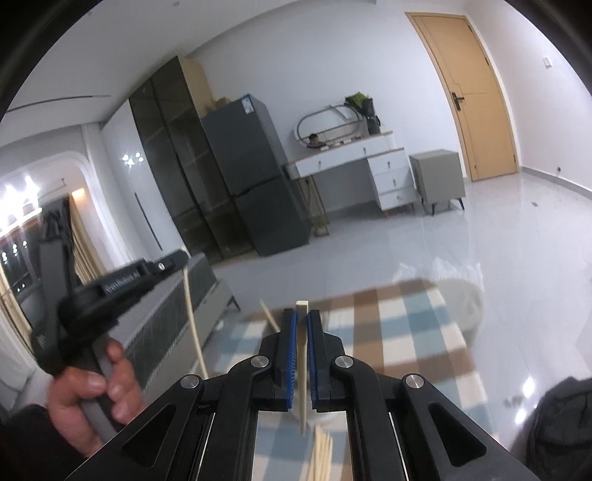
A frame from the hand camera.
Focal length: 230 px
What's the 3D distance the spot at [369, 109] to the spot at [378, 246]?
Straight line: 1.27 m.
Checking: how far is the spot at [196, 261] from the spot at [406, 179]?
I'd say 1.68 m.
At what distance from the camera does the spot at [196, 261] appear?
That's 1.18 m.
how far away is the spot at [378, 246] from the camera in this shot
That's 1.53 m.
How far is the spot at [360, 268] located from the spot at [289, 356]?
It's about 1.33 m.
